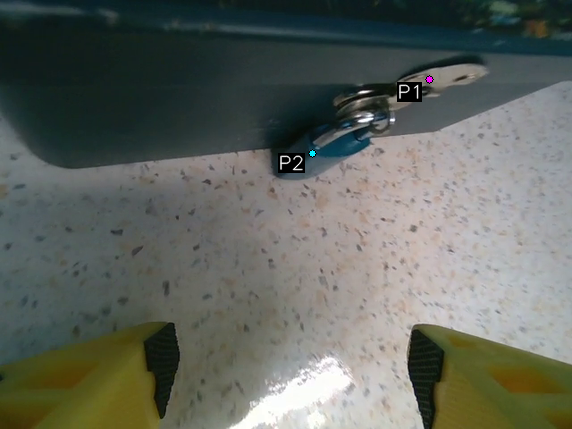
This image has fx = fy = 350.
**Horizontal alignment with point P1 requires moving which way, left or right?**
Right.

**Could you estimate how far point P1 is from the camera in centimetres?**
Approx. 7.3 centimeters.

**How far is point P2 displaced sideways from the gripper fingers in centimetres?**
Right: 0.6 centimeters.

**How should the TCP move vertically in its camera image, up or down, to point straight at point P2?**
Up.

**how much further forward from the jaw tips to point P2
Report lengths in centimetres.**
Approx. 3.3 centimeters.

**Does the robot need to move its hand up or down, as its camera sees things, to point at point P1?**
Up.

